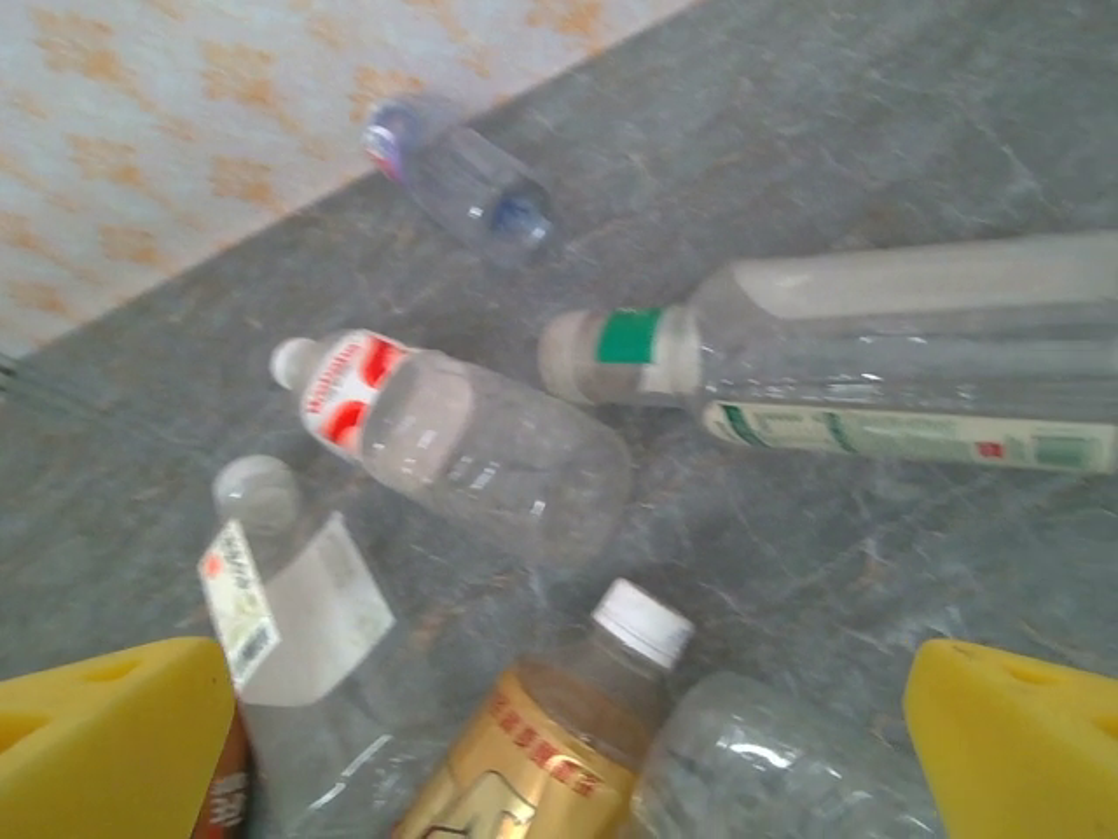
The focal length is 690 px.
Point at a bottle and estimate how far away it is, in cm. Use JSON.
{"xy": [968, 353], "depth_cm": 18.7}
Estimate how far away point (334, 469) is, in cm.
39.0
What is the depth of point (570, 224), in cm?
37.9
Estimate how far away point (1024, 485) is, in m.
0.223
